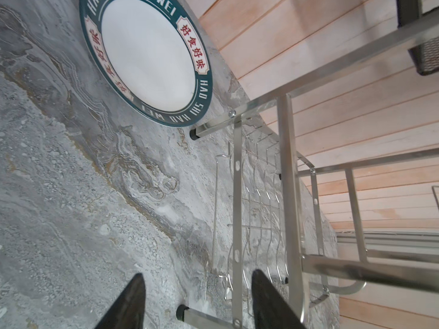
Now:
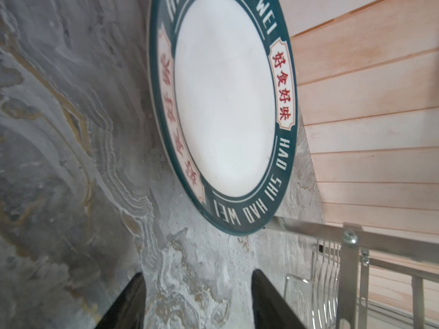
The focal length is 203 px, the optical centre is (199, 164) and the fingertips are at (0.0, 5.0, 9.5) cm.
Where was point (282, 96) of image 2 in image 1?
[195, 53]
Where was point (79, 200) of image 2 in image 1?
[64, 97]
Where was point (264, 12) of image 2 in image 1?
[163, 2]
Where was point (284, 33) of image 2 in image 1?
[183, 13]
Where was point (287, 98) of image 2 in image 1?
[200, 54]
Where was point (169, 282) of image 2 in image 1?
[125, 151]
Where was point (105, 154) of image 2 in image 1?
[74, 79]
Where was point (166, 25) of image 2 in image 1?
[91, 16]
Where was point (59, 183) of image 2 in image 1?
[54, 89]
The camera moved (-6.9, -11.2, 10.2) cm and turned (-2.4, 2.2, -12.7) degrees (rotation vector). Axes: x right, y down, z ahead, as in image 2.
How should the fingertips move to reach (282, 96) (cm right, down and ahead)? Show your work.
Match in image 1: (195, 53)
Lens distortion: small
Corrected for the turn = (195, 53) rotated by (2.4, -2.2, 12.7) degrees = (213, 43)
Disparity in x = 213 − 282 = -69 px
Pixels from centre = 213 − 199 = 14 px
Depth = (focal length × move right − pixels from centre × move ahead) / disparity = (203 × (-6.9) − 14 × 10.2) / (-69) = (-1400.7 − 142.8) / (-69) = -1543.5 / (-69) = 22.4 cm
Right of the camera ≈ 9.2 cm
Down from the camera ≈ -7.1 cm
Offset = (right, down, depth) − fingertips = (9.2, -7.1, 22.4) − (0.0, 5.0, 9.5) = (9.2, -12.1, 12.9) cm
Between the fingers? no
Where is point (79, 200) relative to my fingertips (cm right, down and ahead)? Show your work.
Match in image 1: (64, 97)
Lens distortion: small
Corrected for the turn = (64, 97) rotated by (2.4, -2.2, 12.7) degrees = (70, 55)
Disparity in y = 55 − 200 = -145 px
Pixels from centre = 55 − 164 = -109 px
Depth = (focal length × move down − pixels from centre × move ahead) / disparity = (203 × (-11.2) − (-109) × 10.2) / (-145) = (-2273.6 − (-1111.8)) / (-145) = -1161.8 / (-145) = 8.0 cm
Right of the camera = (x − centre x) × depth / focal length = (79 − 199) × 8.0 / 203 = -4.7 cm
Down from the camera = (y − centre y) × depth / focal length = (200 − 164) × 8.0 / 203 = 1.4 cm
Offset = (right, down, depth) − fingertips = (-4.7, 1.4, 8.0) − (0.0, 5.0, 9.5) = (-4.7, -3.6, -1.5) cm
Between the fingers? no
